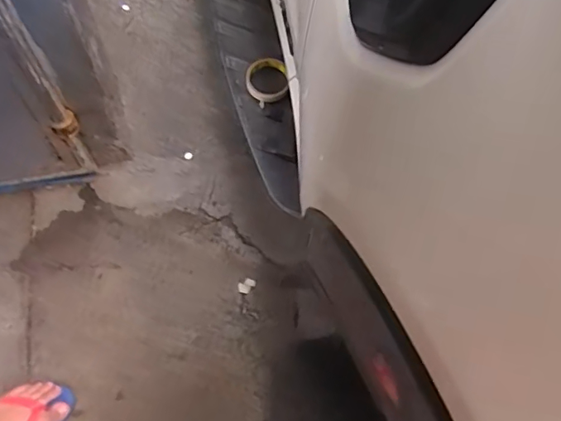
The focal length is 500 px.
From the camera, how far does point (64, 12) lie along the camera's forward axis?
88.1 cm

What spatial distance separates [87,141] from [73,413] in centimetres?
61.0

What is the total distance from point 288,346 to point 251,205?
361 mm

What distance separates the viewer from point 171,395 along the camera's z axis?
3.553ft

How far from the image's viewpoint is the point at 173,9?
148.2cm

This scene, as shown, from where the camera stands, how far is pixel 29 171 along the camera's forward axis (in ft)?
3.847

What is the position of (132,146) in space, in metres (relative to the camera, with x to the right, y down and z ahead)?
(-0.390, -0.169, 1.318)

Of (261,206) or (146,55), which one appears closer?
(261,206)

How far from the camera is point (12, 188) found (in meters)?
1.278

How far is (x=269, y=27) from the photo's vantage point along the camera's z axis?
99.4 cm

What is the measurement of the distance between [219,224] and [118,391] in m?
0.448

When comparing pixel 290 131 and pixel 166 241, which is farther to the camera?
pixel 166 241

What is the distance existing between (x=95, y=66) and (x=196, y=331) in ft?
2.016

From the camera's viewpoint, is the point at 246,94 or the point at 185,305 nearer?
the point at 246,94

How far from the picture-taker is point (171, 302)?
3.829ft

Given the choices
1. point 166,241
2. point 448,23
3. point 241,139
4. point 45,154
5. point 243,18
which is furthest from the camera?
point 241,139

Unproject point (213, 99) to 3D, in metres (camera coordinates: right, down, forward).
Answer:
(-0.187, -0.312, 1.400)

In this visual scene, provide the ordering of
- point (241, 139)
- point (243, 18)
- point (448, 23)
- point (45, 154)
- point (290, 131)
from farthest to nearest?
point (241, 139) > point (45, 154) > point (243, 18) > point (290, 131) > point (448, 23)

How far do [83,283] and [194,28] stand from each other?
77.8cm

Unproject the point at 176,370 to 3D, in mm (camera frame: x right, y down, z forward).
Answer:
(-230, 355, 1106)

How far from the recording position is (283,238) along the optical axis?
1216mm

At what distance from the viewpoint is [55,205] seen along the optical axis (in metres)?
1.265

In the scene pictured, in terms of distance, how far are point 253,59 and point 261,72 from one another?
0.042 metres
